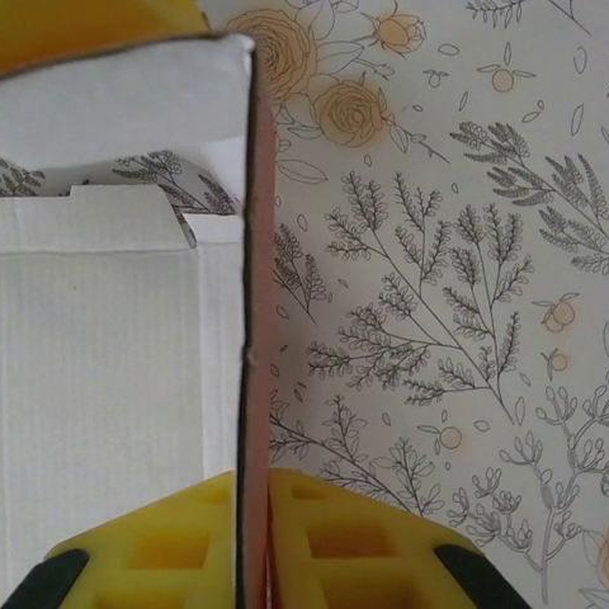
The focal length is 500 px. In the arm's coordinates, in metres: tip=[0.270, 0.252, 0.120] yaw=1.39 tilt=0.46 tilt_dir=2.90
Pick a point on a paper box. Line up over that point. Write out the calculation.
Paper box: at (55, 358)
Where the gripper would land: (247, 399)
Gap right in the picture ≈ -0.077 m
Gap up in the picture ≈ 0.019 m
Picture right, in the arm's axes = (cos(yaw), sin(yaw)) = (cos(1.39), sin(1.39)) = (0.180, 0.984)
Picture up, in the arm's axes = (-sin(yaw), cos(yaw)) = (-0.984, 0.180)
Move = gap right × picture right + gap up × picture up = -0.077 × (0.180, 0.984) + 0.019 × (-0.984, 0.180) = (-0.033, -0.072) m
Target = tip + move = (0.270, 0.252) + (-0.033, -0.072) = (0.237, 0.180) m
Length of the move = √((-0.033)² + (-0.072)²) = 0.079 m
Lined up to begin with (within 0.02 m)? 0.079 ≥ 0.02, so no
